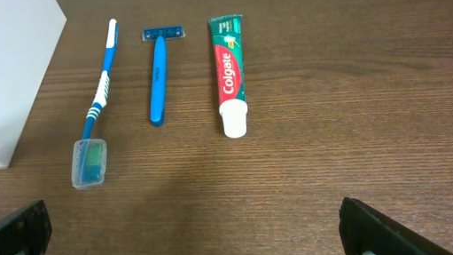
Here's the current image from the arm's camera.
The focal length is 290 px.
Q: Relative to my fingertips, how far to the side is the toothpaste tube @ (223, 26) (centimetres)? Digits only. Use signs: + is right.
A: 3.5
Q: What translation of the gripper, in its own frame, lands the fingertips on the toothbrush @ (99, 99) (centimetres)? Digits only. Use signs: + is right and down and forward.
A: (-7.7, 2.4, 15.9)
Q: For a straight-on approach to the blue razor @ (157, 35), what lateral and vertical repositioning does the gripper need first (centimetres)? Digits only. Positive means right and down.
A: (-3.3, -1.8)
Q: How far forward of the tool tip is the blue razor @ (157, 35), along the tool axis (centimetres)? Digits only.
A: 23.3
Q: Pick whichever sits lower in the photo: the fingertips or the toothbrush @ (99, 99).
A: the fingertips
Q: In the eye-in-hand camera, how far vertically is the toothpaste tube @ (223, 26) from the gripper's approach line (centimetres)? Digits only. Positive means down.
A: -2.9
